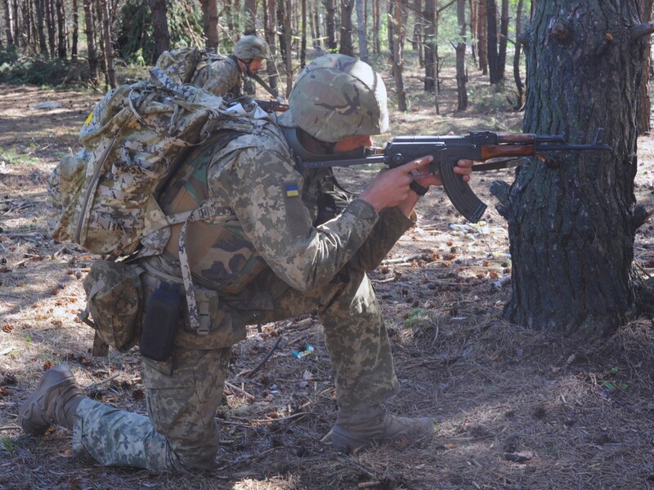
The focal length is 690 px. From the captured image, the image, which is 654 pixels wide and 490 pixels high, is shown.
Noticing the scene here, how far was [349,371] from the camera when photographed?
11.7ft

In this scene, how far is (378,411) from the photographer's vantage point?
3.58 m

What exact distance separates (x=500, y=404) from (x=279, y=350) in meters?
1.65

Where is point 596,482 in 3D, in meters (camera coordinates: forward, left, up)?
(3.14, -1.23, -1.08)

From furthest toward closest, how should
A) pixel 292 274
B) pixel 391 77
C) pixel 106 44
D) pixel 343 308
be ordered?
pixel 391 77
pixel 106 44
pixel 343 308
pixel 292 274

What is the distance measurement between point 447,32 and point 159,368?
23.3 meters

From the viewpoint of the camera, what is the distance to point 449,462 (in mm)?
3406

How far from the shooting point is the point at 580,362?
13.5 ft

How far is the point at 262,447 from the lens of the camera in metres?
3.72

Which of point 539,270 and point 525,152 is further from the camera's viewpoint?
point 539,270

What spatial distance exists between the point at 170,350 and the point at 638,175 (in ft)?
26.2

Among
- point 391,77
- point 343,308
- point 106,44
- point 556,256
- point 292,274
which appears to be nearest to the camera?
point 292,274

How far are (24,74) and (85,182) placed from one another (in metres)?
19.4

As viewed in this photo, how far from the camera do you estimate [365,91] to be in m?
3.12

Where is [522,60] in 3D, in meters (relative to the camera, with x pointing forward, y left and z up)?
(34.34, -9.74, 9.21)

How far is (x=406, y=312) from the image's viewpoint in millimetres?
5242

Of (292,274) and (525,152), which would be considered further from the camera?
(525,152)

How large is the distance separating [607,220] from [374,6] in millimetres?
35058

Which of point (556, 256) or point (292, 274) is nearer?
point (292, 274)

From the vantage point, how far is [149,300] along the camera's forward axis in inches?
125

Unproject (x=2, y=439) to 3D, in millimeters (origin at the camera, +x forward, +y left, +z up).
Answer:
(3639, 1709, -1028)

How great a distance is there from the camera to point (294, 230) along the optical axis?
2898mm

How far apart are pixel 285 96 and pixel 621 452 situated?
51.9 ft
